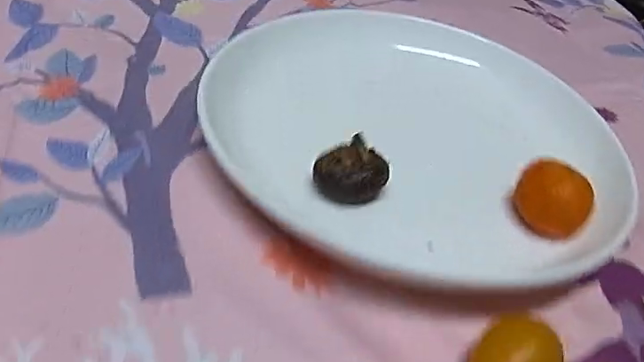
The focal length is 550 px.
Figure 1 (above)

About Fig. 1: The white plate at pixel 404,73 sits 0.37 metres from the camera.
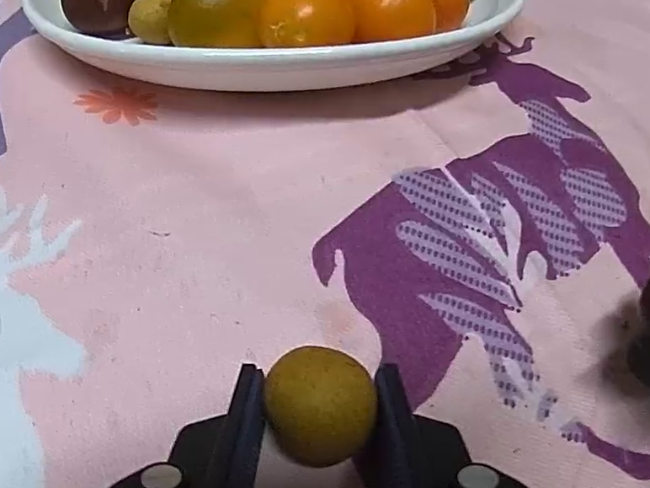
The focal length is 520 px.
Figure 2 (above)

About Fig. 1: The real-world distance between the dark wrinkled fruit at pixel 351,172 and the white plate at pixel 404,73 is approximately 0.14 metres.
